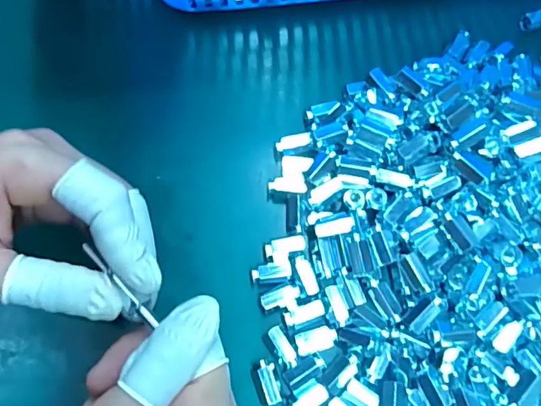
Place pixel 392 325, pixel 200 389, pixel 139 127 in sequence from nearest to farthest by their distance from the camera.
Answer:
pixel 200 389 → pixel 392 325 → pixel 139 127

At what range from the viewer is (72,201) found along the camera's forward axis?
18.9 centimetres

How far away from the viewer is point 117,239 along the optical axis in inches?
7.57

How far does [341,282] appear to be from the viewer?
261 millimetres

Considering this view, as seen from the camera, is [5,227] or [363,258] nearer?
[5,227]

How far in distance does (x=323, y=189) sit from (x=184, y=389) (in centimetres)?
12.6

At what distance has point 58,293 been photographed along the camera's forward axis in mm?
194

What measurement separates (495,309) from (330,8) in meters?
0.211

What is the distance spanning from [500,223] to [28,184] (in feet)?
0.751

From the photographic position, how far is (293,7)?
323 mm

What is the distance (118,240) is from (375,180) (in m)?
0.145

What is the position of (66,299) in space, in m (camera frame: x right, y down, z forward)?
(-0.080, 0.038, 0.195)

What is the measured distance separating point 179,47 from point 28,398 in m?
0.227

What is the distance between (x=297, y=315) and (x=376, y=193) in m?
0.078

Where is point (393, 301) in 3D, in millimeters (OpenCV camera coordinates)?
(65, 52, 259)

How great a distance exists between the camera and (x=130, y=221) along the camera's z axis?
0.197 m

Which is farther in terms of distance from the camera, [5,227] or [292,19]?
[292,19]

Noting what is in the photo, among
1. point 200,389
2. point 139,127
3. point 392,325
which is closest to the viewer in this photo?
point 200,389

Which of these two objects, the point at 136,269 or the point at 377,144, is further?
the point at 377,144

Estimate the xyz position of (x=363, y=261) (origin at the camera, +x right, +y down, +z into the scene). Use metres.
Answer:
(0.050, 0.031, 0.265)

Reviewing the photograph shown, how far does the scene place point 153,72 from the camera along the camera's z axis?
315mm

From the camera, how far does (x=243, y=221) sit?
28.2cm

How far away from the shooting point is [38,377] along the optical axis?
0.278 meters
